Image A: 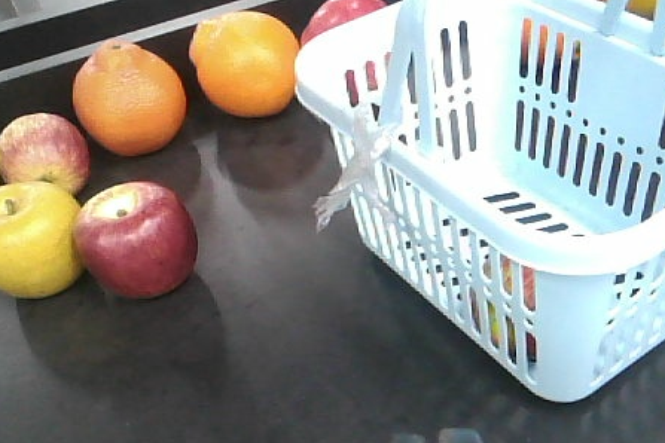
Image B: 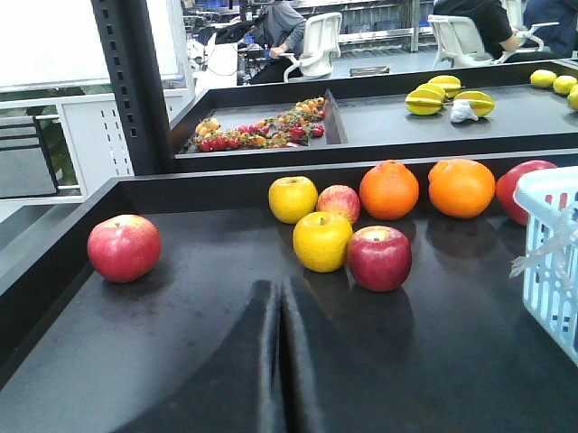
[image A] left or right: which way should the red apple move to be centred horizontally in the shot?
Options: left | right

right

